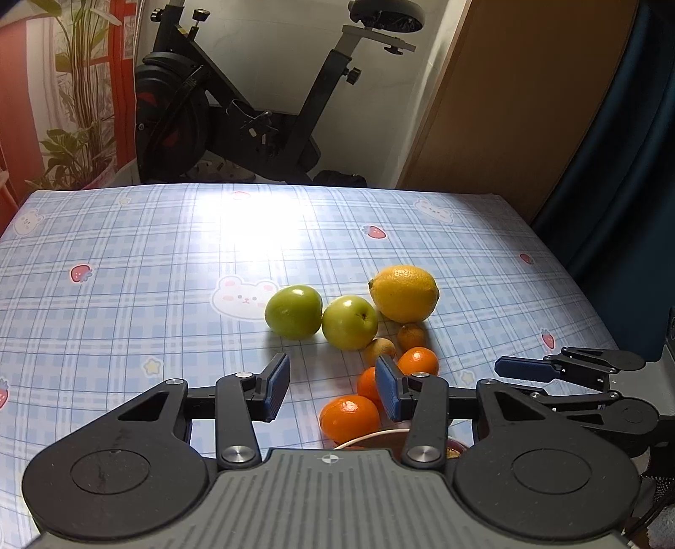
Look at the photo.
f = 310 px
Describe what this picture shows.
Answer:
A black and grey robot gripper reaches over a table with a blue checked cloth, where green, yellow, orange and brownish fruits sit near a partly hidden bowl, with an exercise bike in the background.
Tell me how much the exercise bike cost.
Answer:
Can't tell from the photo.
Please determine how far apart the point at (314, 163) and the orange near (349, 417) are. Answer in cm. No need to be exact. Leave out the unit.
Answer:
93
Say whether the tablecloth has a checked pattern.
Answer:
Yes, it does.
